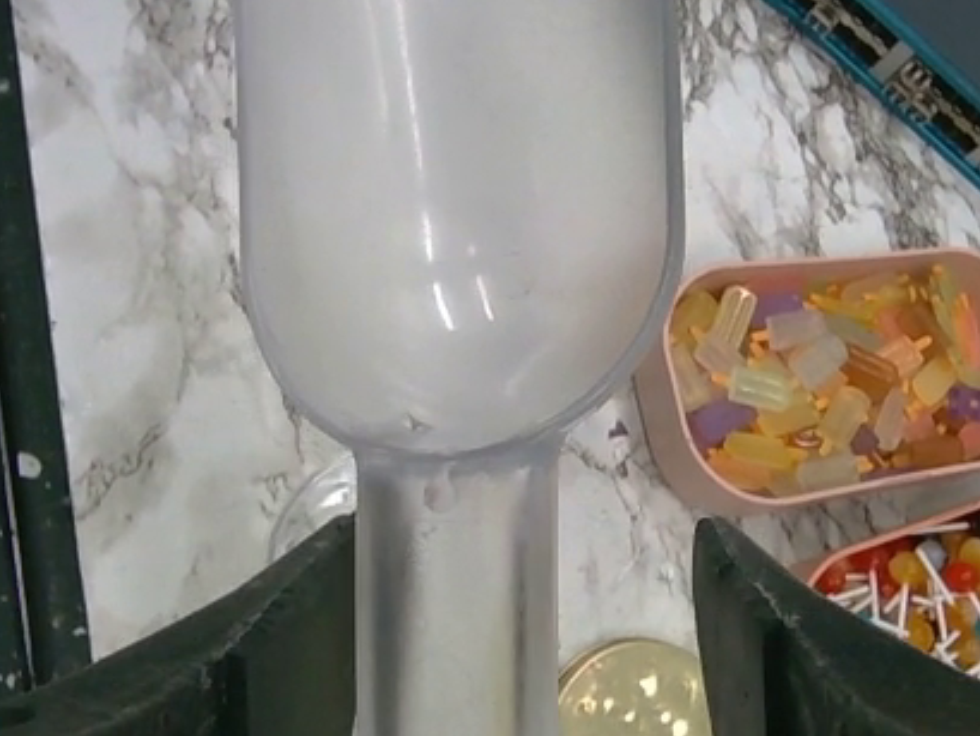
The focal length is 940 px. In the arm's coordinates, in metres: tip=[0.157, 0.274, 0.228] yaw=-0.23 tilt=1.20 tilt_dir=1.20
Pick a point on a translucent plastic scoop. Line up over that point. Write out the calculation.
Translucent plastic scoop: pixel (458, 80)
Where the gripper would land: (528, 539)
Error right in the image ≈ -0.021 m
Error up in the image ≈ 0.054 m
Image right, in the arm's axes = (cos(yaw), sin(yaw)) = (cos(-0.23), sin(-0.23)) = (0.974, -0.228)
Image up, in the arm's axes = (-sin(yaw), cos(yaw)) = (0.228, 0.974)
Move = error right * image right + error up * image up = -0.021 * (0.974, -0.228) + 0.054 * (0.228, 0.974) = (-0.008, 0.057) m
Goal = tip + move = (0.157, 0.274) + (-0.008, 0.057) = (0.149, 0.331) m
Length of the move = sqrt((-0.008)^2 + 0.057^2) = 0.058 m
Lined up already (within 0.02 m)? 0.058 >= 0.02, so no
